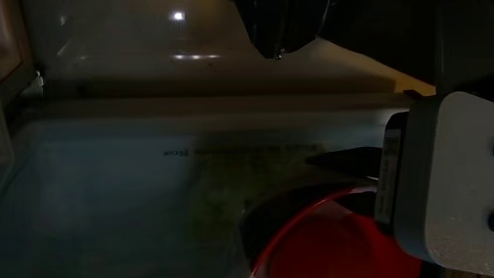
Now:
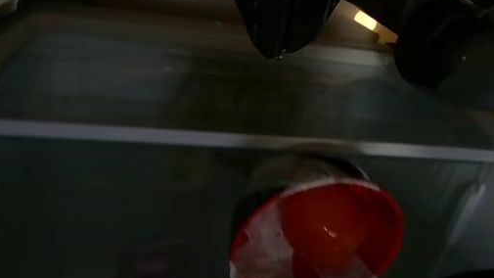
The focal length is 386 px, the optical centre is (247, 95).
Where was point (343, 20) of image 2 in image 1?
[356, 72]
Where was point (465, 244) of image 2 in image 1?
out of view
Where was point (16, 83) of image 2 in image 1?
[5, 236]
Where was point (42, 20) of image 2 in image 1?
[35, 129]
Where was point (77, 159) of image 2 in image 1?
out of view
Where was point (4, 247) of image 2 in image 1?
out of view
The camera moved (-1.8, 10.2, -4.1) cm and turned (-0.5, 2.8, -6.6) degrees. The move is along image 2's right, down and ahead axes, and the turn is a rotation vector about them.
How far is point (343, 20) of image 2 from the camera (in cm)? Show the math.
In image 1: (356, 72)
Lens distortion: small
With the camera's turn undone = (356, 72) rotated by (0.5, -2.8, 6.6) degrees = (338, 80)
Parallax in y = 80 - 20 = 60 px
Pixels from centre = 80 - 95 = -15 px
Depth = (focal length · move down - pixels from centre · move ahead) / parallax = (386 · 10.2 - (-15) · (-4.1)) / 60 = (3937.2 - 61.5) / 60 = 3875.7 / 60 = 64.6 cm
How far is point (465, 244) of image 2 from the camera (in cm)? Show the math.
In image 1: out of view, so can't triangulate
Depth ≈ 40.1 cm
